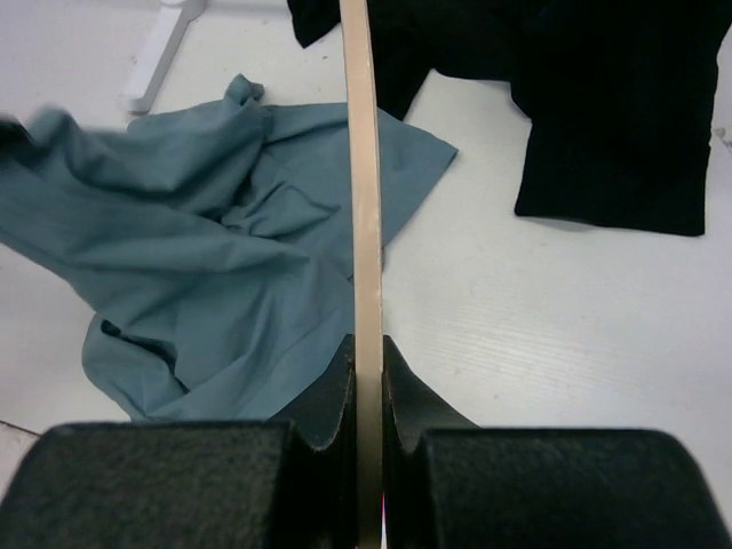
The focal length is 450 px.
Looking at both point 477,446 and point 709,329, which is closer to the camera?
point 477,446

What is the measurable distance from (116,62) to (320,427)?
2.293 feet

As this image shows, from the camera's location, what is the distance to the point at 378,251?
112 millimetres

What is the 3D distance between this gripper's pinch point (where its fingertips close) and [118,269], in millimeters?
279

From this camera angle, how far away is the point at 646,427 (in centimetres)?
36.9

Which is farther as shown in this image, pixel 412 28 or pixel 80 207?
pixel 412 28

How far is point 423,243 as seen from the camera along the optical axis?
0.449m

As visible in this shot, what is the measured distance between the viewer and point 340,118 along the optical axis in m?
0.474

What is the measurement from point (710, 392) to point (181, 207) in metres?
0.488

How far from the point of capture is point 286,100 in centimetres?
53.2

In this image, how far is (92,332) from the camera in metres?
0.428

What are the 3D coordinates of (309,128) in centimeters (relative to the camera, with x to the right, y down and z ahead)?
(-7.0, -16.3, 47.9)

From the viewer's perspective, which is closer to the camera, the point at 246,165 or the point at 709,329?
the point at 709,329

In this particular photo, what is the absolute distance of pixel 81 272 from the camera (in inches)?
13.06

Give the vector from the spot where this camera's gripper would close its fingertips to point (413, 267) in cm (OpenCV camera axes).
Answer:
(3.9, -3.2, 29.4)

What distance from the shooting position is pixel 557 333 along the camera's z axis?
40.3 centimetres

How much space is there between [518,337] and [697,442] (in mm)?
160

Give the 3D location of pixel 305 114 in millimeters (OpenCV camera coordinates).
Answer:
(-75, -181, 486)

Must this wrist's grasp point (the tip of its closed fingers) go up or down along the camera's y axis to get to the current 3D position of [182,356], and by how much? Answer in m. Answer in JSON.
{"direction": "down", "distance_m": 0.049}

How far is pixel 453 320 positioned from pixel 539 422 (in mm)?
114

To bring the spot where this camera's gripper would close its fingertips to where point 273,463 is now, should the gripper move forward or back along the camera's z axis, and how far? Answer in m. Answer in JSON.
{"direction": "back", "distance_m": 0.116}

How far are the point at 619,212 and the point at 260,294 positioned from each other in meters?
0.341

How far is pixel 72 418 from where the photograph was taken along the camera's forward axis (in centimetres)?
44.8

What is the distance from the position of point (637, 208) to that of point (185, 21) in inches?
23.37

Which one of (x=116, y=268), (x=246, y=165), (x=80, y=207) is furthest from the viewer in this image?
(x=246, y=165)

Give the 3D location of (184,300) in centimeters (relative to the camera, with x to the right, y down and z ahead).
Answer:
(-16.7, 1.6, 39.4)

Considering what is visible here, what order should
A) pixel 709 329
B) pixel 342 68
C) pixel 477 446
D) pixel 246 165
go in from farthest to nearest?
pixel 342 68 > pixel 246 165 > pixel 709 329 > pixel 477 446
